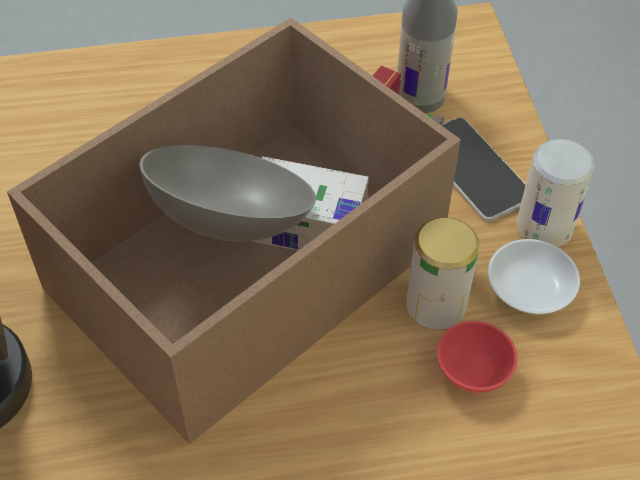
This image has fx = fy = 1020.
[request] What distance is the phone at pixel (x=484, y=175) from the camera at? (in millimetres)
[reply] 1239 mm
[request] Tell me the distance from the viewpoint to the bowl at pixel (x=477, y=356). (in millimetres)
[reply] 1090 mm
[request] Quick one: depth of the can at pixel (x=555, y=191)? (in millimetres)
[reply] 1098 mm
[request] What is the distance between the camera and the point at (x=151, y=369)? (in millimetres)
[reply] 973 mm
[request] Compared with the point at (x=390, y=25), is the point at (x=243, y=273) closer to the camera? (Y/N)
[reply] Y
[request] When you look at this photo, can you tell me which of the two, the point at (x=303, y=176) or the point at (x=238, y=323), is positioned farther away from the camera that took it?
[reply] the point at (x=303, y=176)
[request] What's the spatial distance between the point at (x=517, y=110) and the can at pixel (x=555, y=191)? (in millimetres)
[reply] 248 mm
[request] Find the distance between the point at (x=517, y=110) and the camera. (in millimetres)
[reply] 1317 mm
